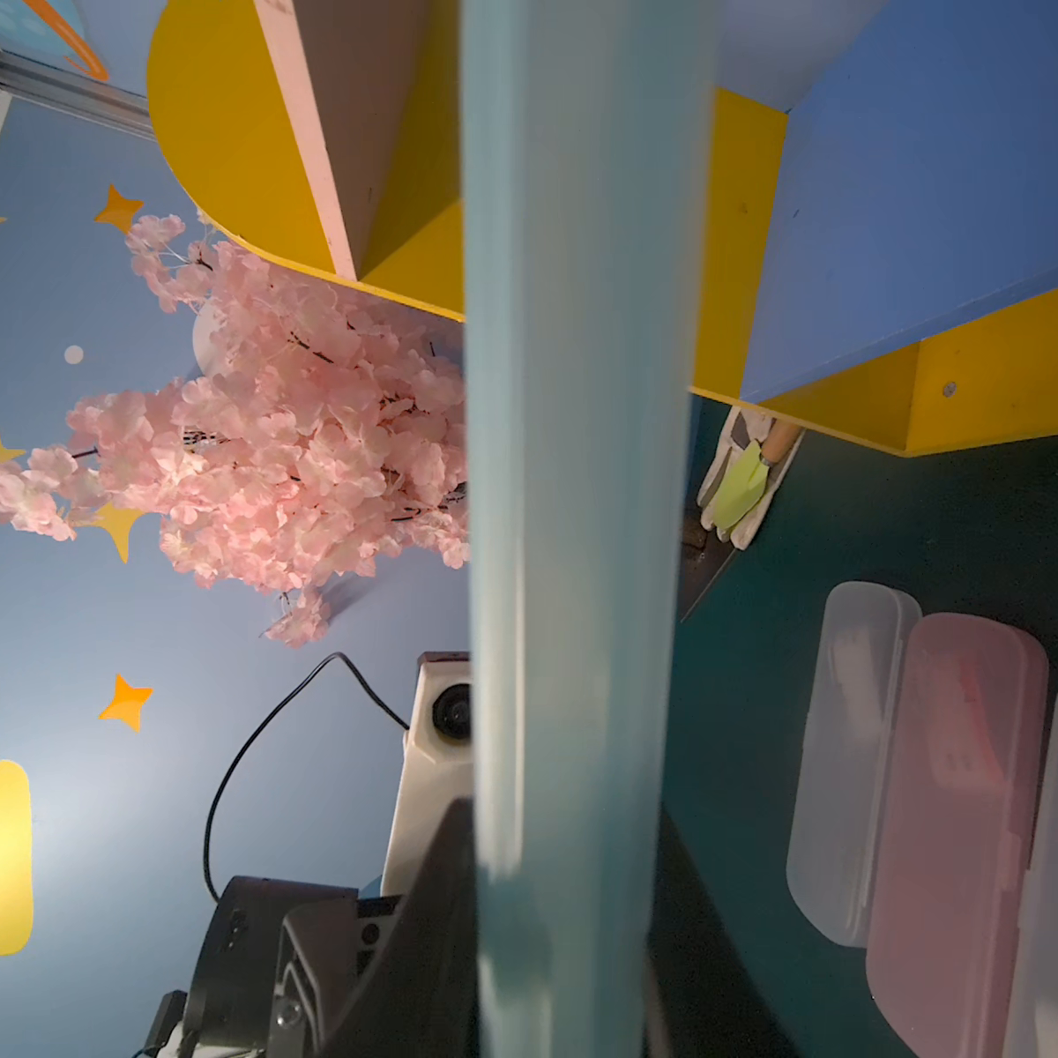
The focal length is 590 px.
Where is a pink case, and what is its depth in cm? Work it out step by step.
Position in the image: (973, 681)
Opposite edges: (882, 828), (1029, 847)
Apparent span = sqrt((1029 - 882)^2 + (847 - 828)^2) = 148 px
Real span: about 7.8 cm
Depth = focal length * real span / apparent span = 590 * 7.8 / 148 = 31.1 cm
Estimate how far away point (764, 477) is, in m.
0.598
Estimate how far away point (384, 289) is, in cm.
35.7
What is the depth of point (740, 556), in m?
0.630
